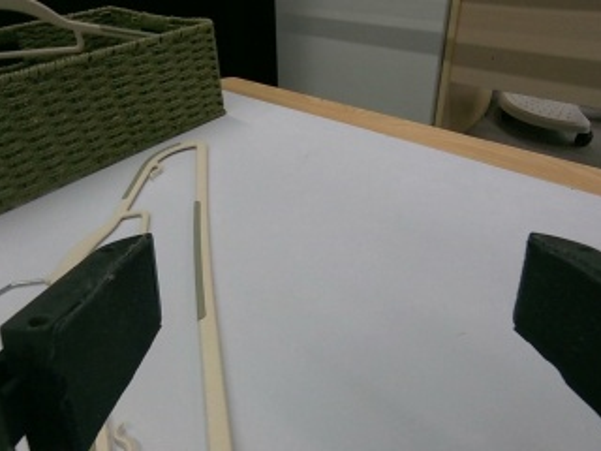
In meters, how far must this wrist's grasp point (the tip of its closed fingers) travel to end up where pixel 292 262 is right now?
0.213

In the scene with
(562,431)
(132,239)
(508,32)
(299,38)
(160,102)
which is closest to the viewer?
(132,239)

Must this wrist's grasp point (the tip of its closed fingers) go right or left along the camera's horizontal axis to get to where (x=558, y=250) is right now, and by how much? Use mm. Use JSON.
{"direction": "right", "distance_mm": 45}

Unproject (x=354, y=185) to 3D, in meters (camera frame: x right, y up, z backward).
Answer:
(0.053, 0.040, -0.406)

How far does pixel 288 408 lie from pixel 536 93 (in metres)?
1.402

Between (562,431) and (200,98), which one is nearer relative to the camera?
(562,431)

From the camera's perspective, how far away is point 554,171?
0.434 metres

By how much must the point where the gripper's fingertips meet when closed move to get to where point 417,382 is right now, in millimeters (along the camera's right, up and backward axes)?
(59, -84, -123)

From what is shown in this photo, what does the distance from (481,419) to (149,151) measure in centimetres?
43.6

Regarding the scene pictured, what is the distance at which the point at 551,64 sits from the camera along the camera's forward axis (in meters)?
1.221

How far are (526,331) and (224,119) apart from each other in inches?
20.37

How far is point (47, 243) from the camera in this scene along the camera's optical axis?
361 millimetres

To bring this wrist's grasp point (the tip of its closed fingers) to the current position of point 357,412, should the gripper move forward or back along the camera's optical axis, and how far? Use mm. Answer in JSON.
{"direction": "forward", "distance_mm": 112}

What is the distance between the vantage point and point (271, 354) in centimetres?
25.7

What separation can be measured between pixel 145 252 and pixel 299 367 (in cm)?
18.2

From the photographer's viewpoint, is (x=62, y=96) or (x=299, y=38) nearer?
(x=62, y=96)

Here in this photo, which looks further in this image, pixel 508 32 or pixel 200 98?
pixel 508 32

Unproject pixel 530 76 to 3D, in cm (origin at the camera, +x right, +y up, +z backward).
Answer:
(72.2, 46.9, -127.4)

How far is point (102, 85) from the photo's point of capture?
0.429m

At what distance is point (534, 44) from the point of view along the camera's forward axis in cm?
122.4

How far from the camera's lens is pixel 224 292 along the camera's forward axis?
0.992 feet

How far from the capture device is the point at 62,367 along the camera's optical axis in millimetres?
61

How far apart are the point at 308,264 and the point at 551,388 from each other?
0.174 meters

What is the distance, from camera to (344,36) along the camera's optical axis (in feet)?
5.102

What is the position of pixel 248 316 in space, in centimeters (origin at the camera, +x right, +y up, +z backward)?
(-3.6, -6.3, -28.2)

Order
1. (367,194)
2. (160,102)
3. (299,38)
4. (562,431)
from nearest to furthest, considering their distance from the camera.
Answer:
1. (562,431)
2. (367,194)
3. (160,102)
4. (299,38)

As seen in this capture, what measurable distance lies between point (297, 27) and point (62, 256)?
156.4cm
